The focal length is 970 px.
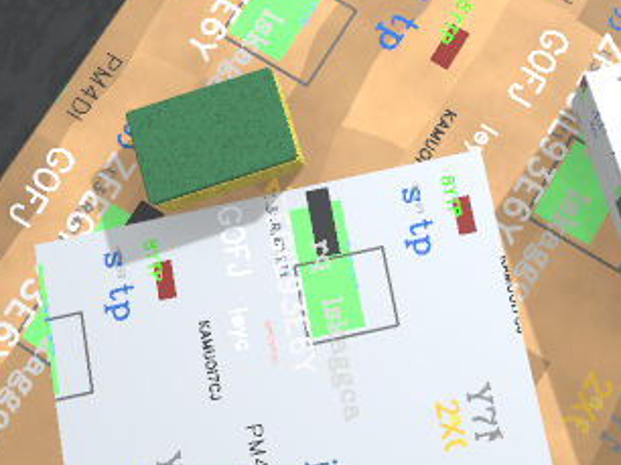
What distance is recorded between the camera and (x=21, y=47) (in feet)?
4.158

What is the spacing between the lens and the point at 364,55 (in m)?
0.647

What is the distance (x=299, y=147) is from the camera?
63.8 centimetres

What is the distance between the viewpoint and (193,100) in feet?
2.045

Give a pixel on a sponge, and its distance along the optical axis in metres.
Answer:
(214, 141), 0.618 metres

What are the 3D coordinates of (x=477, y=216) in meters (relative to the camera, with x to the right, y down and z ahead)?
(0.108, -0.010, 0.622)

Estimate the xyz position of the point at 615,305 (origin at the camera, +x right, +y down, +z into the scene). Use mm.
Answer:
(193, 47, 601)

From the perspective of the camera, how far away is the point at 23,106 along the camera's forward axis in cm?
135.2

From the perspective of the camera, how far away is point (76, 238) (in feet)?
2.166

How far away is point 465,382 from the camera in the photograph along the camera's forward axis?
61.0 centimetres

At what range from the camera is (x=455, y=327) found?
615 mm
